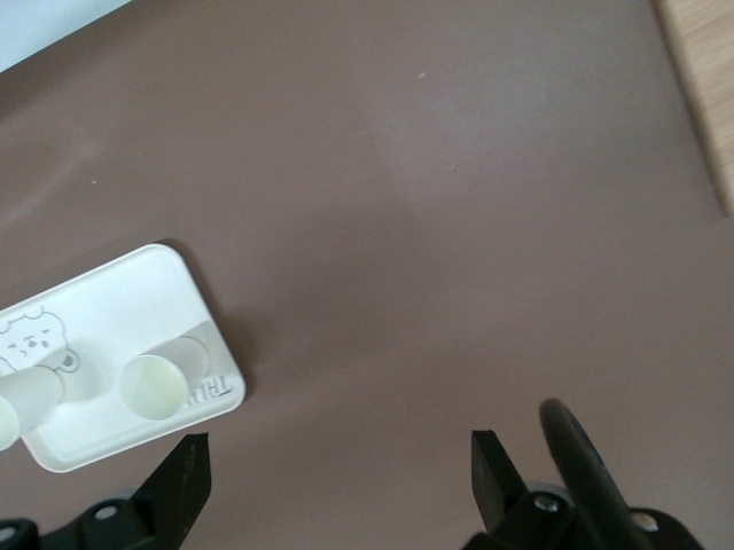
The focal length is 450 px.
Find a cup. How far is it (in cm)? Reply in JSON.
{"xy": [156, 383], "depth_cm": 46.9}
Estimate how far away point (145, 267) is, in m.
0.514
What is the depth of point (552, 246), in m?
0.483
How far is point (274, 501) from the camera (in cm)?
57.5
